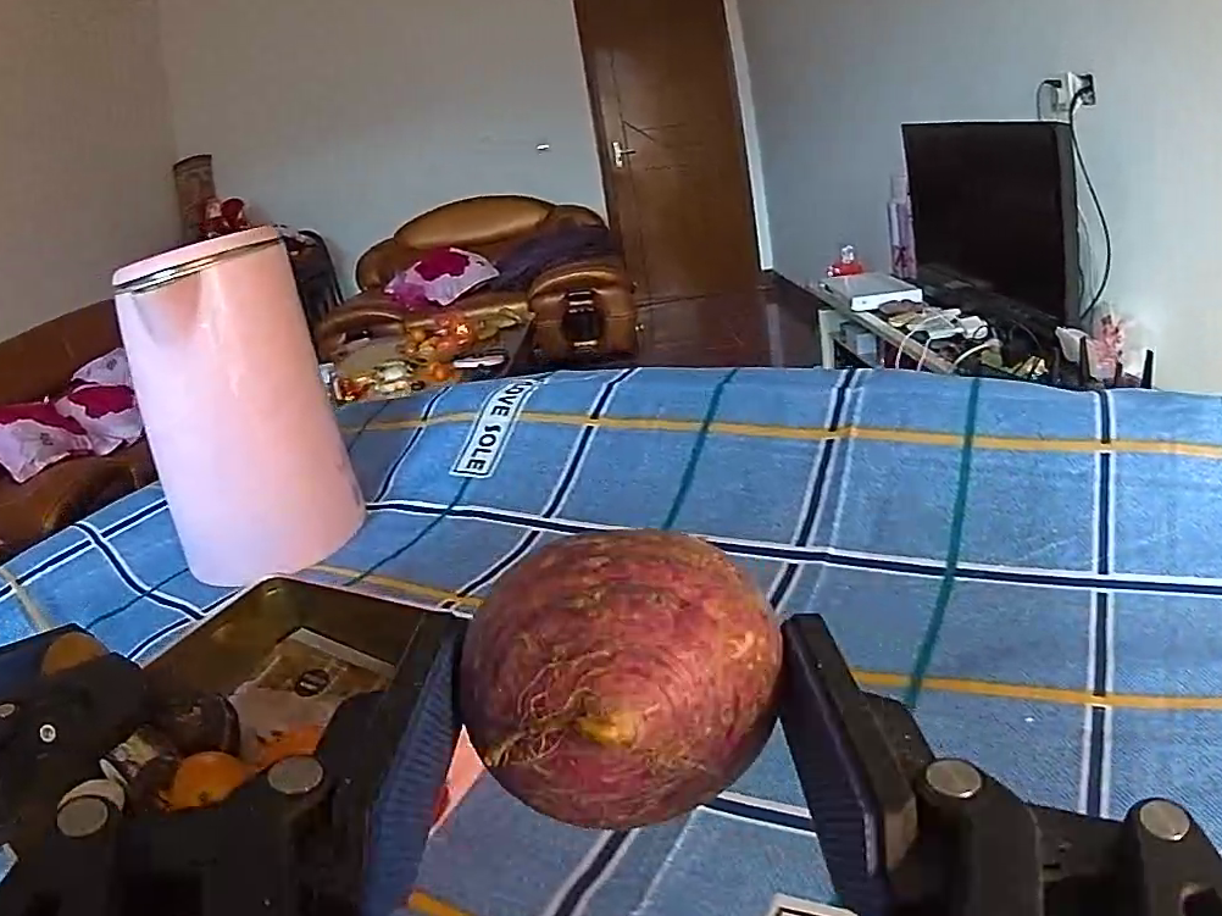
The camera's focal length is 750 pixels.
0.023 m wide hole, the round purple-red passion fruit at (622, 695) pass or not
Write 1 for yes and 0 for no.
0
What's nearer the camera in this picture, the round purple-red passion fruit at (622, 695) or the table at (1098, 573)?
round purple-red passion fruit
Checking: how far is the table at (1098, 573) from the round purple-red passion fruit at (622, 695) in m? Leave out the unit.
0.307
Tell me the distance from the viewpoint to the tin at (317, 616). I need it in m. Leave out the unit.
0.349
